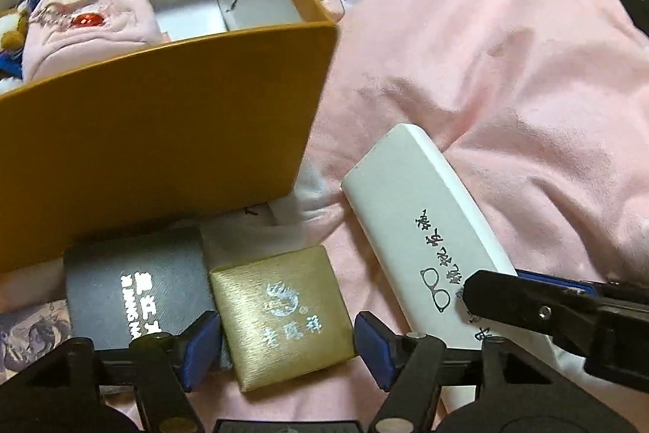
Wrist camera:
Say the pink pouch is blown rightward. Does it drift toward the middle or the edge of the image?
=> the middle
Is a right pan the correct fix for the pink pouch being off-centre?
=> no
Suppose the planner flips the frame vertically. Which side, left or right, holds the grey case @ column 134, row 283?
=> left
Suppose the orange box @ column 104, row 140 and a cup placed at the exact middle of the image trade positions. Which way does the orange box @ column 104, row 140 travel, right or left?
=> right
